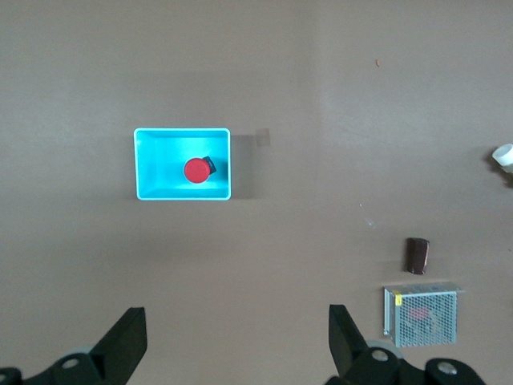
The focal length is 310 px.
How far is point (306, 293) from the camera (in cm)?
57.2
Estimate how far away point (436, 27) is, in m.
0.512
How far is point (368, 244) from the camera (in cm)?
56.2
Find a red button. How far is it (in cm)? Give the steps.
Location: (196, 170)
Edges: (184, 170), (210, 170)
Size in the image = 210 - 184 = 26 px
Actual size ≈ 3.8 cm
Distance = focal length × actual size / size in the image = 310 × 3.8 / 26 = 45.3 cm
